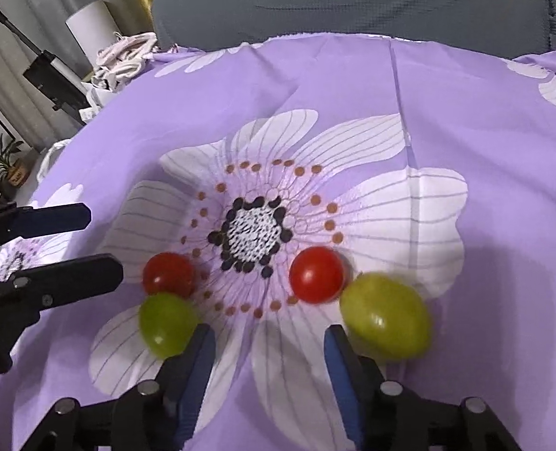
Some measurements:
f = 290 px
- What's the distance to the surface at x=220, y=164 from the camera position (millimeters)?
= 188
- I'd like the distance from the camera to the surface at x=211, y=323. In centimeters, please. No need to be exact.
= 16
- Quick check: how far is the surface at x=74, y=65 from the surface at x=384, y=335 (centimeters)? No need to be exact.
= 162
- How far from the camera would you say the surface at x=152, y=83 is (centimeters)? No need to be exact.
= 42
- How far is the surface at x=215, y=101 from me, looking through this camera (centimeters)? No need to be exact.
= 30
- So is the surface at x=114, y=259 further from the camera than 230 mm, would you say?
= No.
